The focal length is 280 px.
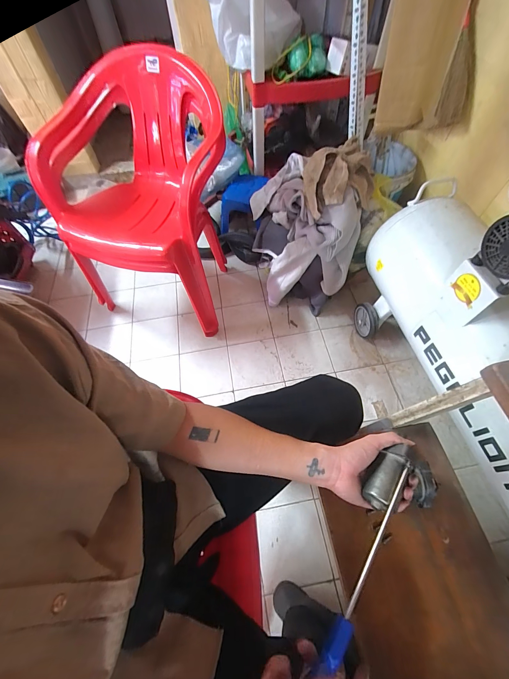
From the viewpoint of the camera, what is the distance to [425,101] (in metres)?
0.74

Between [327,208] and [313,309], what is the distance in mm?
400

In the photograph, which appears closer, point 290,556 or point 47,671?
point 47,671

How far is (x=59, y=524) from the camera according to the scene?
26.7cm

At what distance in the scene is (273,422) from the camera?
1.488 feet

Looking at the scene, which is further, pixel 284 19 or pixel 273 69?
pixel 273 69

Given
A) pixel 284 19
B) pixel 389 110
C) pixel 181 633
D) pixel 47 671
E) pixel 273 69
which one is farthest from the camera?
pixel 273 69

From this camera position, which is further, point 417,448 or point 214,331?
point 214,331

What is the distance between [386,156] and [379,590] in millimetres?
1377

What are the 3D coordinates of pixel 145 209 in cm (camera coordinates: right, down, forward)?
(-37.3, -44.5, 95.6)

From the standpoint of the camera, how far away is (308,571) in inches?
30.75

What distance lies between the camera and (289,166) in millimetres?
1019

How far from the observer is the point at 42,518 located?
0.25m

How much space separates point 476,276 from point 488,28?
745 millimetres

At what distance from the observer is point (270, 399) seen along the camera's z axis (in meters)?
0.50

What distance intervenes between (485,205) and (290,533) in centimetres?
118.5

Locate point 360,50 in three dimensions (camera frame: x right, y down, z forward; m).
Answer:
(0.320, -0.871, 0.841)

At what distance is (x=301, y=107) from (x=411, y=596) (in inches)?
57.87

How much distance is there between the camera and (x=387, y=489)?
38.9 cm

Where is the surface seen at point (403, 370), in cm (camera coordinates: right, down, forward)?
(56.6, 11.9, 105.8)

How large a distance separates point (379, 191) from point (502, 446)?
878 millimetres

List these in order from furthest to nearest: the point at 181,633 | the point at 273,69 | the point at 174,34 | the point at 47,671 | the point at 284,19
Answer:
the point at 174,34 → the point at 273,69 → the point at 284,19 → the point at 181,633 → the point at 47,671

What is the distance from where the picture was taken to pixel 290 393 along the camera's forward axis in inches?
20.19
